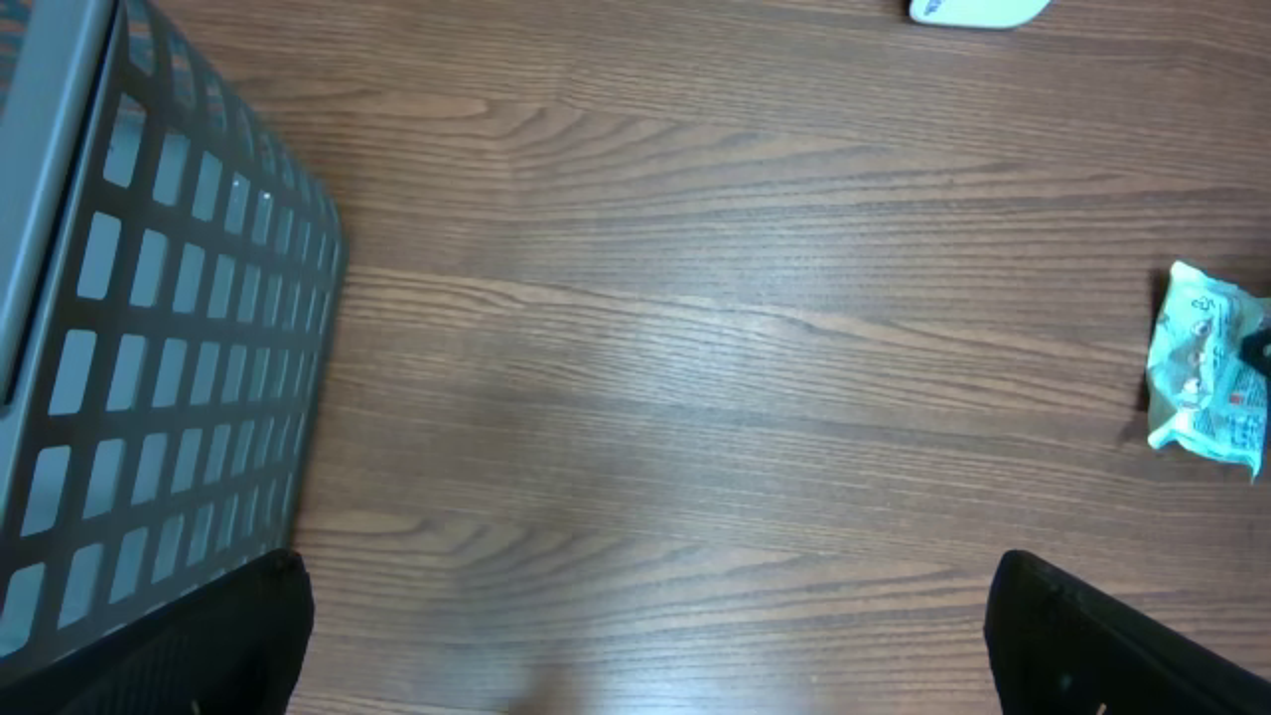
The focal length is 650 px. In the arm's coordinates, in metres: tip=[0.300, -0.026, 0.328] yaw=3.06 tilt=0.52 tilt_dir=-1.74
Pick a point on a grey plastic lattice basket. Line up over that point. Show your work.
Grey plastic lattice basket: pixel (173, 251)
Spot straight below the gripper: (608, 441)
Gap right in the image: about -0.160 m
Gap up in the image: about 0.079 m
Image right, in the arm's axes = (cos(yaw), sin(yaw)) = (cos(3.06), sin(3.06)) = (-0.997, 0.082)
Image up, in the arm's axes = (-sin(yaw), cos(yaw)) = (-0.082, -0.997)
Move = gap right * image right + gap up * image up = -0.160 * (-0.997, 0.082) + 0.079 * (-0.082, -0.997) = (0.153, -0.092) m
Target = tip + move = (0.300, -0.026) + (0.153, -0.092) = (0.453, -0.118) m
Length of the move = sqrt(0.153^2 + (-0.092)^2) = 0.179 m
Lined up before moving (within 0.02 m)? 0.179 >= 0.02, so no
